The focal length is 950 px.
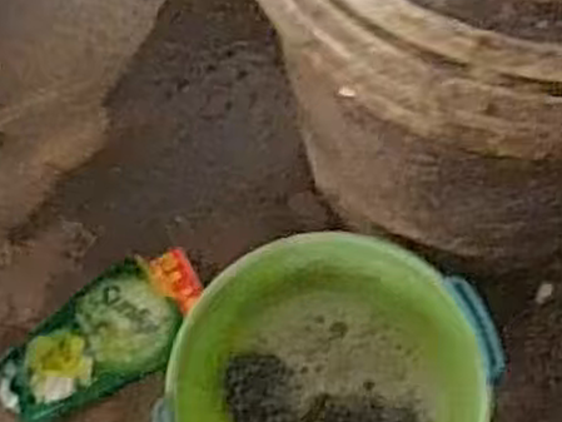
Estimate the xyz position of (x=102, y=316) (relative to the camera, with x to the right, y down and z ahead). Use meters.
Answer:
(-0.136, 0.081, 0.737)

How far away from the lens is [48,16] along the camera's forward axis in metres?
0.832

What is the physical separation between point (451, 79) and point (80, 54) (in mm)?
496

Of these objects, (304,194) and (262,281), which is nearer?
(262,281)

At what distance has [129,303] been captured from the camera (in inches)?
29.06

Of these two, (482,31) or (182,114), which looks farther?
(182,114)

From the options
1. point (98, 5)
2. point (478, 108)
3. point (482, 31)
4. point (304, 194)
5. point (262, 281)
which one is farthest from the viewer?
point (98, 5)

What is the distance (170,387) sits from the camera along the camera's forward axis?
0.635 metres

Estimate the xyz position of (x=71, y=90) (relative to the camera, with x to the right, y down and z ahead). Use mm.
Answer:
(-171, -98, 810)

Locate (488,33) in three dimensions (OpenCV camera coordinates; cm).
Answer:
(7.3, -6.3, 33.4)

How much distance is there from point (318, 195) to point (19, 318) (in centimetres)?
25.3

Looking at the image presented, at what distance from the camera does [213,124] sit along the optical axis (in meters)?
0.789

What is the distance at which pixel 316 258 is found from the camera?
0.669m

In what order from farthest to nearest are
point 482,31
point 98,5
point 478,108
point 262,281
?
1. point 98,5
2. point 262,281
3. point 478,108
4. point 482,31

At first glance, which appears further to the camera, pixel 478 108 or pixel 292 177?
pixel 292 177

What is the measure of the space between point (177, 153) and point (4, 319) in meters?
0.188

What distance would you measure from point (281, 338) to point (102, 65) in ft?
0.929

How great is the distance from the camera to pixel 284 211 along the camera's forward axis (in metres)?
0.753

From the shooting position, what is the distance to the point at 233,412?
0.669m

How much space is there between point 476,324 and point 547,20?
0.330 metres

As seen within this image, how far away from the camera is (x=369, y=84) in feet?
1.354

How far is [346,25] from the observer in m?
0.399

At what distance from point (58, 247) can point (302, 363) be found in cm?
22.5
